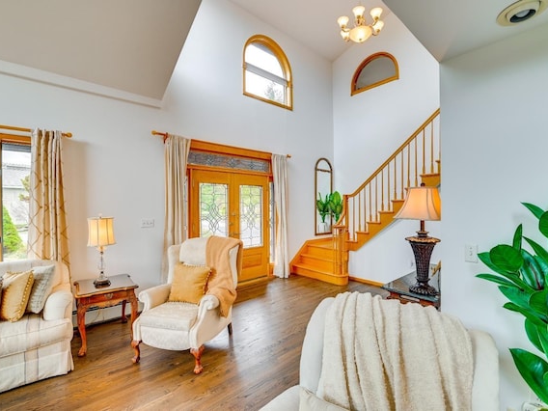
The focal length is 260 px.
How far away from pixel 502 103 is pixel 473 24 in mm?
494

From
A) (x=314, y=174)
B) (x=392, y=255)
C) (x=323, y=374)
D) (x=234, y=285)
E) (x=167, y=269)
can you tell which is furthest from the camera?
(x=314, y=174)

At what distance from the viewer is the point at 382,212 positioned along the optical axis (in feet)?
14.8

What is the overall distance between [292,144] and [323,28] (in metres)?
2.43

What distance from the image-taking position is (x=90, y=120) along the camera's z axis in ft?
10.7

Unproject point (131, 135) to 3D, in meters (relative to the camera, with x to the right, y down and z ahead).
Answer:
(-1.84, -0.91, 3.55)

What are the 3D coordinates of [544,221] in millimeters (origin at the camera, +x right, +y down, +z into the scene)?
(1126, 66, 1040)

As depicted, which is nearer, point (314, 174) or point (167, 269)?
point (167, 269)

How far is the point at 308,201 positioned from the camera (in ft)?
18.9

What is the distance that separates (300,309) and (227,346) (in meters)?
1.23

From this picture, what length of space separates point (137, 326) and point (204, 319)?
616 millimetres

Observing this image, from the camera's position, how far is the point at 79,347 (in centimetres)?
273

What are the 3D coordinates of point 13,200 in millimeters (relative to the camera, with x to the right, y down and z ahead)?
(-2718, -56, 2924)

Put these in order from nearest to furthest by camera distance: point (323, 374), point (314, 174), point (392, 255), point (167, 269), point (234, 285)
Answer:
point (323, 374) → point (234, 285) → point (167, 269) → point (392, 255) → point (314, 174)

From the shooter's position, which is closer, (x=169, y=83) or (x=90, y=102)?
(x=90, y=102)

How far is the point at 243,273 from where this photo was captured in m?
4.77

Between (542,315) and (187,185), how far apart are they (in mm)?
3973

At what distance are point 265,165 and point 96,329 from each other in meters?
3.47

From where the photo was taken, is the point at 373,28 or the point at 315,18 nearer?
the point at 373,28

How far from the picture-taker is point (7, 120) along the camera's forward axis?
2844mm

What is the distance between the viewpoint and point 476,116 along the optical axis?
162 centimetres

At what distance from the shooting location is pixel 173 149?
12.5 ft

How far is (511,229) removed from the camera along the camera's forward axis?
1498 mm
